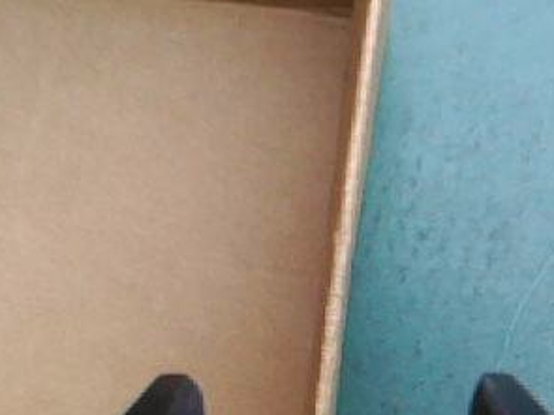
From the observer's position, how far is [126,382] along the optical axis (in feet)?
1.022

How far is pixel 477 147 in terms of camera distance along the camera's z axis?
311 mm

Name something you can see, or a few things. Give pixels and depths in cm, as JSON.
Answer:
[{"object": "box", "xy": [2, 166], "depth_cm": 32.7}]

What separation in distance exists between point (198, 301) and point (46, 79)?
9.5cm

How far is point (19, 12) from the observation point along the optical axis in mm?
334

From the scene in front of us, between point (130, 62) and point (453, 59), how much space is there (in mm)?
112

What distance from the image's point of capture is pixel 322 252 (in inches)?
12.25

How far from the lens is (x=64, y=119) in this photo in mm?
327

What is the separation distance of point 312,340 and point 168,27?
12.0 centimetres

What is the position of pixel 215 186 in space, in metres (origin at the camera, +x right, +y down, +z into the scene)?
(-0.021, -0.007, 0.318)

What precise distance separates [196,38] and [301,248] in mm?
83

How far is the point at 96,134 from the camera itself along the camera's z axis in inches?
12.78

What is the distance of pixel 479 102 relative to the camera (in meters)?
0.313

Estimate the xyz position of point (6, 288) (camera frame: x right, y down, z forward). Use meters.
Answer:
(-0.091, 0.027, 0.321)

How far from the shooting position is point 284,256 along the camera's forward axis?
1.025 ft
